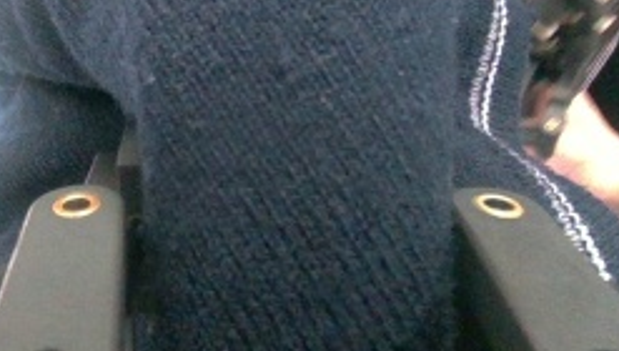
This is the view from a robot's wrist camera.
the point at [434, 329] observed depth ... 0.074 m
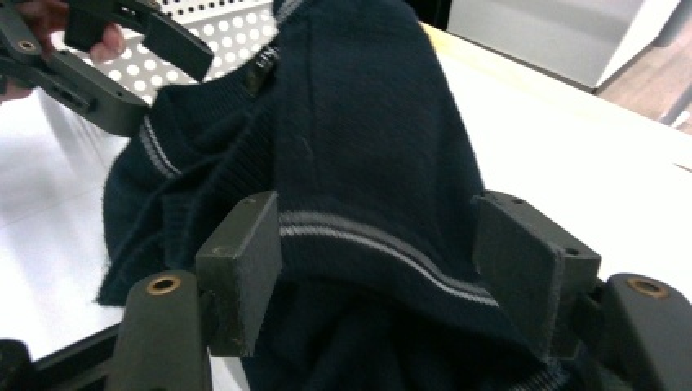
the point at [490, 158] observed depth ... 0.316 m
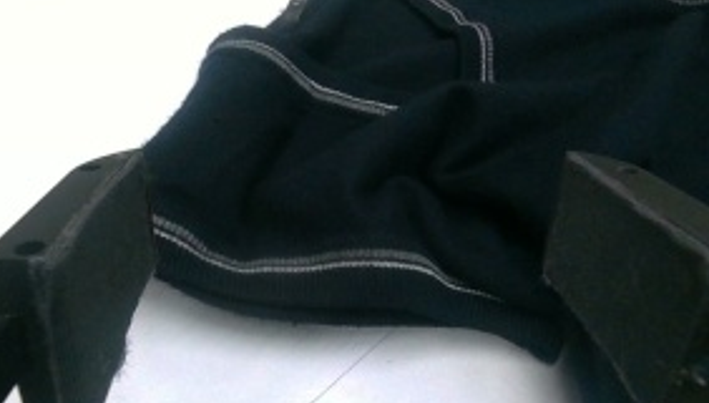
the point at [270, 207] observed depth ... 0.237 m
